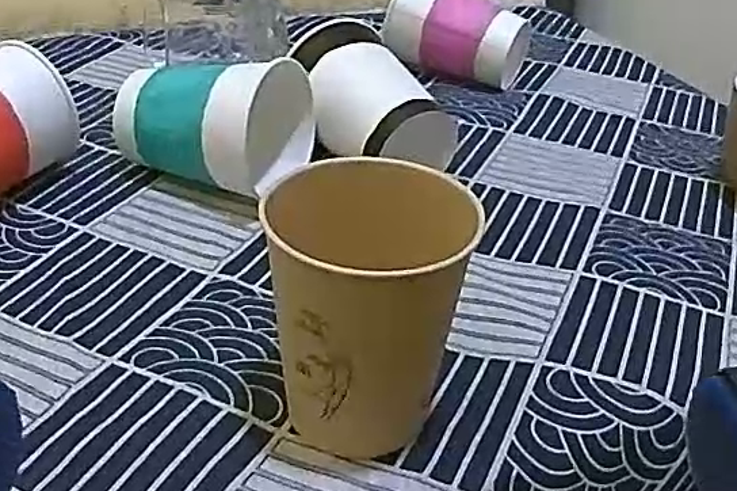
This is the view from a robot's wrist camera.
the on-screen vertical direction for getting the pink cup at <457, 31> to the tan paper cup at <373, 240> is down
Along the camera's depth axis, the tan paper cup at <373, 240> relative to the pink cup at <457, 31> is closer.
